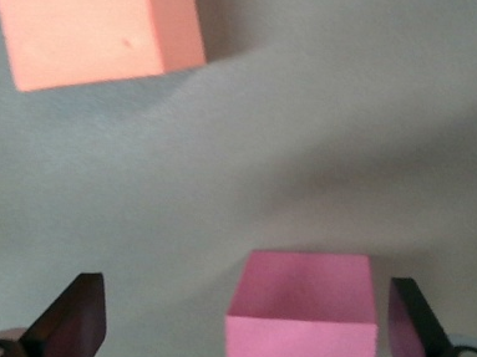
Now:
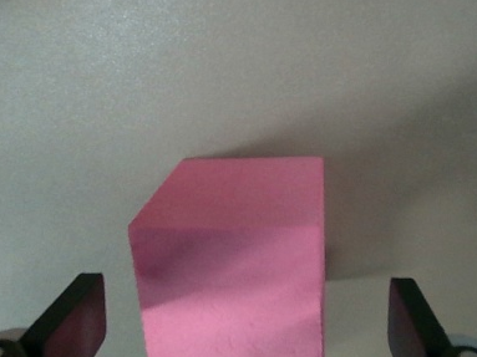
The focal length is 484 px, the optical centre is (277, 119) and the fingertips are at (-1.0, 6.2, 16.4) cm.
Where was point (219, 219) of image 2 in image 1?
[293, 313]
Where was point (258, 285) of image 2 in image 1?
out of view
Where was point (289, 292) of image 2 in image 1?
out of view
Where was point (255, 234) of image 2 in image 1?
[322, 328]
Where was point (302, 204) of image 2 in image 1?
[356, 301]
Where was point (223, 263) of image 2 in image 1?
[299, 352]
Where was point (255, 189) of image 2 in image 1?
[318, 285]
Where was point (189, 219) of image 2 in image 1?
[272, 312]
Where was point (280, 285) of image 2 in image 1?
out of view
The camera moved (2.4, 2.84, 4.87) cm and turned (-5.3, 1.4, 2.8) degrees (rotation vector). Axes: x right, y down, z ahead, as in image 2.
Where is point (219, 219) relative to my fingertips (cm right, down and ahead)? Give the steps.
Same point in image 1: (293, 313)
Lens distortion: small
Corrected for the turn = (293, 313) rotated by (5.3, -1.4, -2.8) degrees = (289, 262)
Shift in x = 289 − 219 = 70 px
Pixels from centre = 289 − 277 = 12 px
Depth = (focal length × move right − pixels from centre × move ahead) / shift = (484 × 2.4 − 12 × 4.87) / 70 = (1161.6 − 58.44) / 70 = 1103.16 / 70 = 15.8 cm
Right of the camera = (x − centre x) × depth / focal length = (219 − 277) × 15.8 / 484 = -1.9 cm
Down from the camera = (y − centre y) × depth / focal length = (219 − 119) × 15.8 / 484 = 3.3 cm
From the fingertips = (right, down, depth) − fingertips = (-1.9, 3.3, 15.8) − (-1.0, 6.2, 16.4) = (-0.9, -2.9, -0.6) cm
Would the fingertips close on that exact spot? no
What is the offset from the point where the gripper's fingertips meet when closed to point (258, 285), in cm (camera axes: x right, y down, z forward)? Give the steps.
Same point in image 1: out of view, so can't triangulate
Depth by eye ≈ 15.0 cm
Right of the camera = (x − centre x) × depth / focal length = (258 − 277) × 15.0 / 484 = -0.6 cm
Down from the camera = (y − centre y) × depth / focal length = (285 − 119) × 15.0 / 484 = 5.1 cm
From the fingertips = (right, down, depth) − fingertips = (-0.6, 5.1, 15.0) − (-1.0, 6.2, 16.4) = (0.4, -1.1, -1.4) cm
Would the fingertips close on that exact spot? maybe
